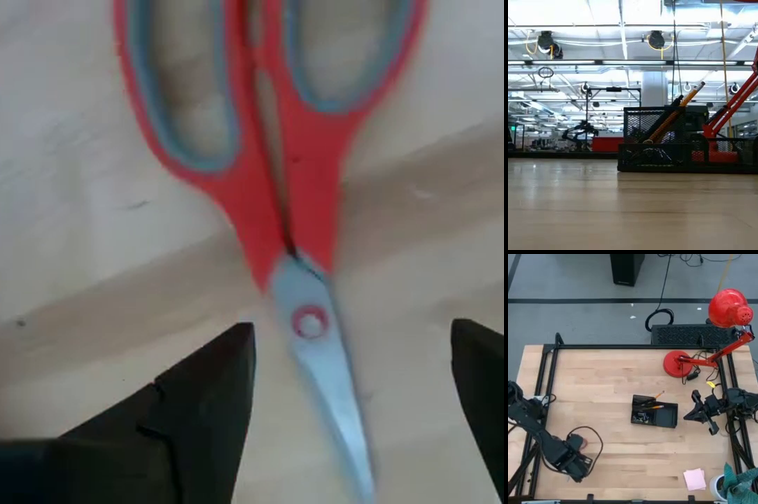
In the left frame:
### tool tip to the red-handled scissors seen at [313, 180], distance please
4.1 centimeters

